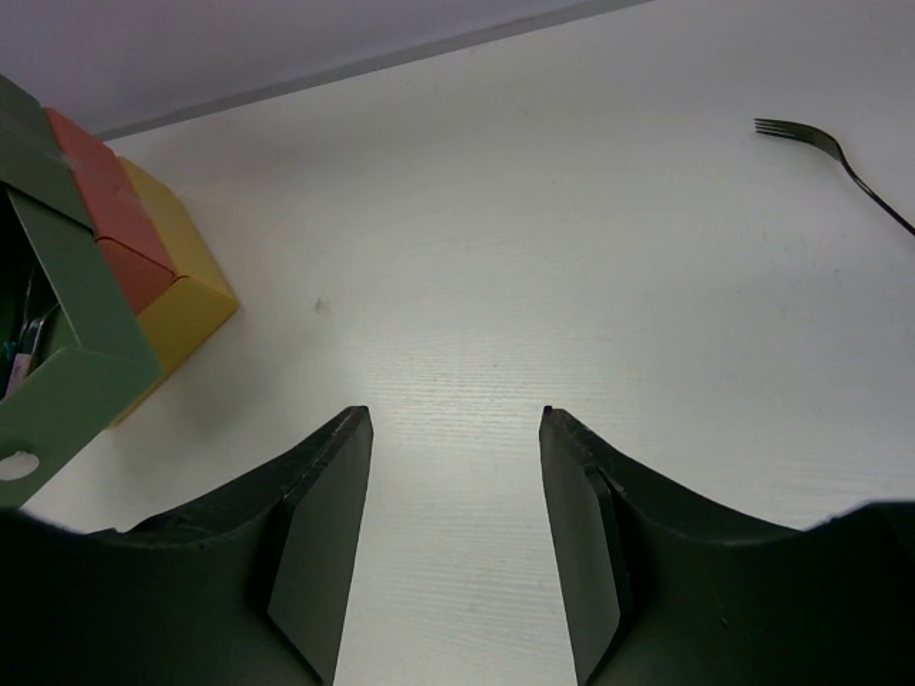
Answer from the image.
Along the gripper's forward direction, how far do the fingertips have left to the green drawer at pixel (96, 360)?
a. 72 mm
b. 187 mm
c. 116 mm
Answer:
c
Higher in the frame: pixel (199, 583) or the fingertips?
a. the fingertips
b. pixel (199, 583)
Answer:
a
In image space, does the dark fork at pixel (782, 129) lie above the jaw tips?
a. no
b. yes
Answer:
b
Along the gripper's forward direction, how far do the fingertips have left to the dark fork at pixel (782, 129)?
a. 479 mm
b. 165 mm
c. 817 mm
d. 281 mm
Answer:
d
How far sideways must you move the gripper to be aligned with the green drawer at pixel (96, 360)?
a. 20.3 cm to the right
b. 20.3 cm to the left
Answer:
b
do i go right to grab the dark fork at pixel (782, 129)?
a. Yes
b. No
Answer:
a
